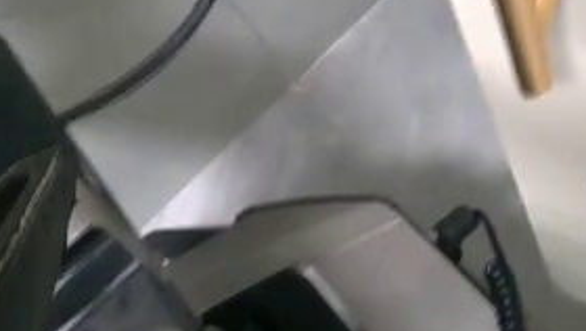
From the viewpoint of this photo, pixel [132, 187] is 105.4cm away.
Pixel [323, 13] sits 94.4cm from the camera.
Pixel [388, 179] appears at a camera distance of 92.8cm.
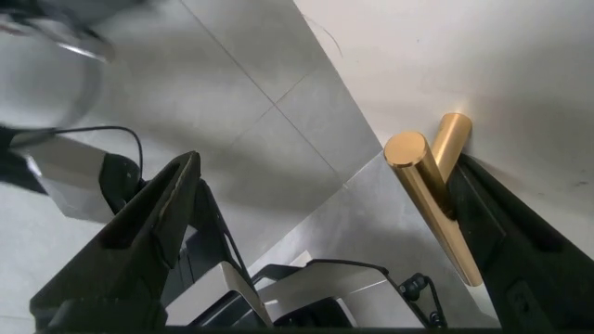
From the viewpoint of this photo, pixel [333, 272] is 71.4cm away.
